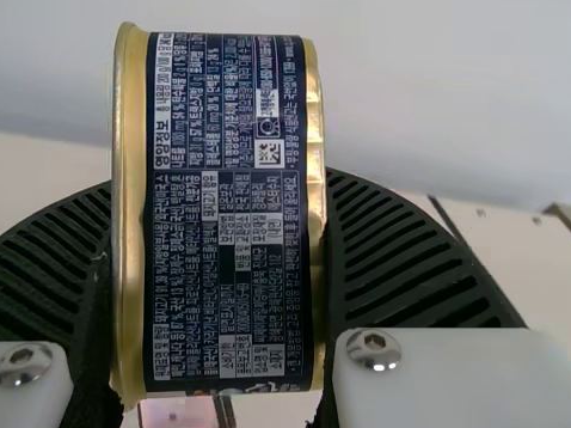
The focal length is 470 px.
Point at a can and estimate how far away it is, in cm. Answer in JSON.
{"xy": [220, 161], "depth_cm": 10.3}
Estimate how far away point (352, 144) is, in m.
0.54
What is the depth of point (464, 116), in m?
0.52
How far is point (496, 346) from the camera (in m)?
0.07
